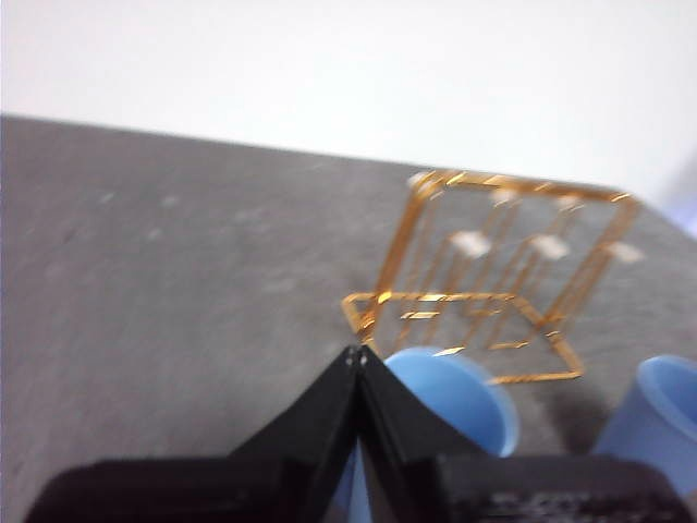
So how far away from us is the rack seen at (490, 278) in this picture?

63.1 cm

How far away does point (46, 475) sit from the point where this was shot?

29.0 cm

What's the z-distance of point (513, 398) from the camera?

45.9 cm

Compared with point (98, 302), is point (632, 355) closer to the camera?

No

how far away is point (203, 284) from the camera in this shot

46.9 cm

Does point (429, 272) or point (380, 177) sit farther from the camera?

Point (380, 177)

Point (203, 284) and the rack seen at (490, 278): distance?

35.5 cm

